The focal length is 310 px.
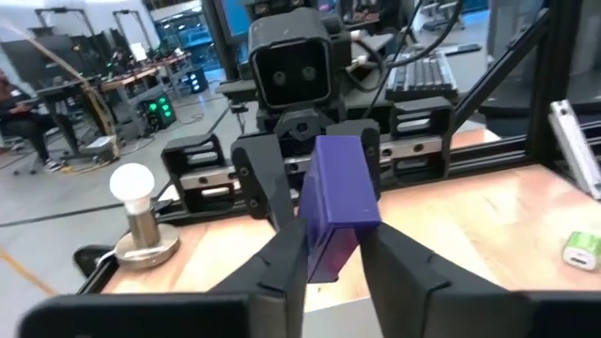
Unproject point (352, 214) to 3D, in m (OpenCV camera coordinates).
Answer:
(0.015, 0.013, 0.093)

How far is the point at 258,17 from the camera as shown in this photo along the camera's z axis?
229 mm

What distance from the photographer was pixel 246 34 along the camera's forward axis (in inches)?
33.66

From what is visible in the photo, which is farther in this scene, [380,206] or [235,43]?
[235,43]

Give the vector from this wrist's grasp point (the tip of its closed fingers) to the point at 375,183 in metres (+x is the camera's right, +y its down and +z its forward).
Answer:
(0.035, -0.012, 0.082)

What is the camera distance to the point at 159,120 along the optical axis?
4.46 m

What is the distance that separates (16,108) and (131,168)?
4.15 meters

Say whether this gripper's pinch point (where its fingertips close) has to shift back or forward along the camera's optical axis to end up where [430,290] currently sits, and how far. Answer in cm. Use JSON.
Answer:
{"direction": "back", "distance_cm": 5.2}

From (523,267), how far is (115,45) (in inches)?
212.34

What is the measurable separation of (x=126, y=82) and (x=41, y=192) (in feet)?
5.53

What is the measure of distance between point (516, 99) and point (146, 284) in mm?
1401

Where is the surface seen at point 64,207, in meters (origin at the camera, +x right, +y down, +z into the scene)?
(-2.221, 0.331, 2.803)

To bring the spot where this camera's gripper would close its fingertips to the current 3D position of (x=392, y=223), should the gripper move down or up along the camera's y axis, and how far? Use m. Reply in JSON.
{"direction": "down", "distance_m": 0.057}

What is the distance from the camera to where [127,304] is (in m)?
0.04

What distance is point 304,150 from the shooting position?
208 millimetres

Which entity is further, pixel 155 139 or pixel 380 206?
pixel 155 139

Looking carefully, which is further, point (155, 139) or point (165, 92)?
point (165, 92)

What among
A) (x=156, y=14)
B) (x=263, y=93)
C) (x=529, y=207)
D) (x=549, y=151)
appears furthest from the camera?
(x=156, y=14)

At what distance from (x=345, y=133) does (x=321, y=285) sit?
0.840 ft

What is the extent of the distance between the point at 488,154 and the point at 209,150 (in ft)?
1.68

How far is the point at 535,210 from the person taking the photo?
16.20 inches

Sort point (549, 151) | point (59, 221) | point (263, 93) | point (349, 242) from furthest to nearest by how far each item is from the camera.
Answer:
point (59, 221) > point (549, 151) > point (263, 93) > point (349, 242)

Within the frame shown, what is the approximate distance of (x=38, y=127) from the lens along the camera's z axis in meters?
3.49

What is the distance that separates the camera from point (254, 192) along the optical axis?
0.635 feet

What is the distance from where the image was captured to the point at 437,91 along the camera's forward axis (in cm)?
64.9

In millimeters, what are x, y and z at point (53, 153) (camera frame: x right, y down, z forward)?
(-3308, -252, 4001)

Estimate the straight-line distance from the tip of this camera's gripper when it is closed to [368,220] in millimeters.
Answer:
20
